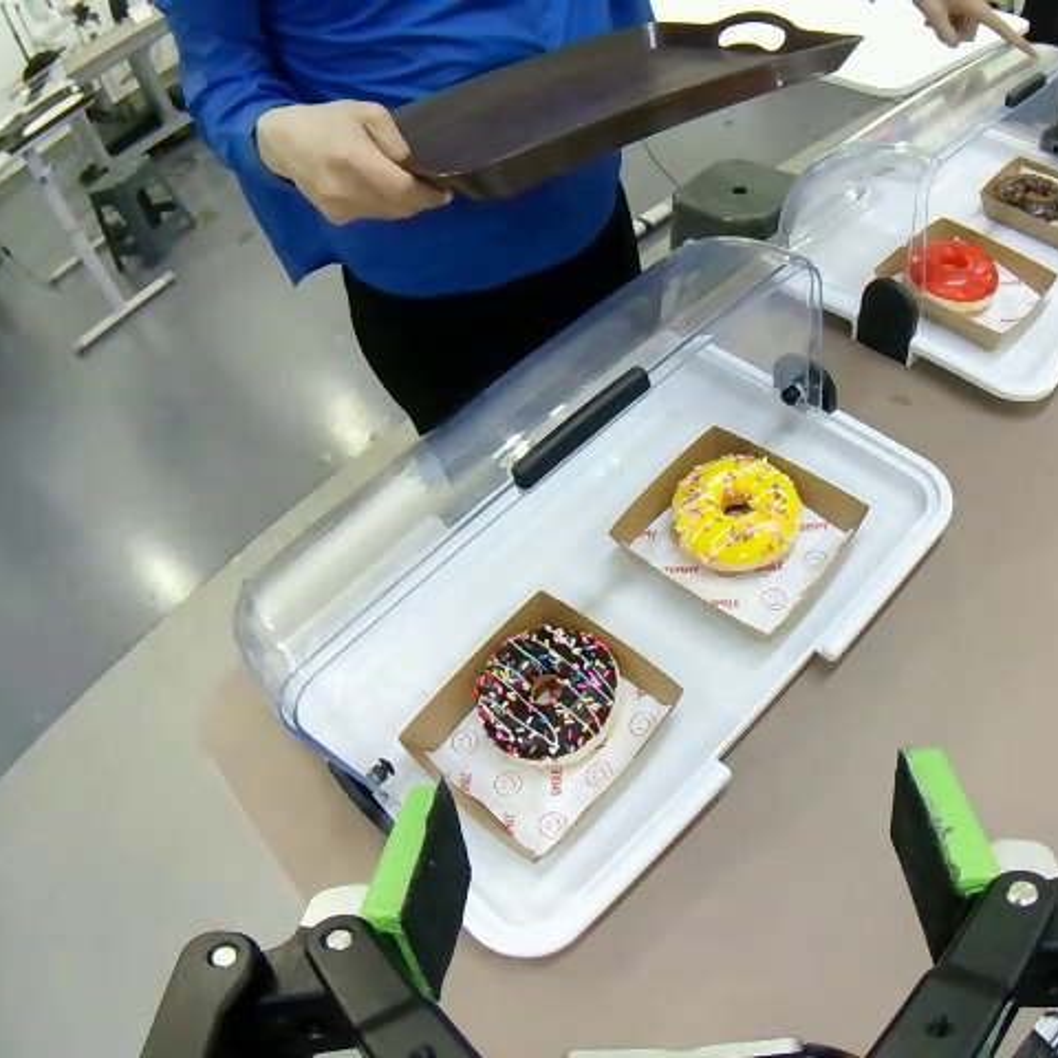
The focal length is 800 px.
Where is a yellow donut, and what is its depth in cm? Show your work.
Location: (732, 508)
Opposite edges: (673, 513), (801, 513)
Size in pixels = 801 - 673 = 128 px
Real size ~ 9.2 cm
Depth = focal length * real size / size in pixels = 800 * 9.2 / 128 = 57.5 cm
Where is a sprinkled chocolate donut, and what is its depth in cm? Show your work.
Location: (547, 688)
Opposite edges: (477, 694), (616, 694)
Size in pixels = 616 - 477 = 139 px
Real size ~ 9.1 cm
Depth = focal length * real size / size in pixels = 800 * 9.1 / 139 = 52.4 cm
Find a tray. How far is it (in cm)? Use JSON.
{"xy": [400, 651], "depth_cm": 56.8}
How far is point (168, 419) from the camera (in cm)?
215.2
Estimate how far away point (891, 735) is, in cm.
49.6
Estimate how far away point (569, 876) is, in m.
0.460
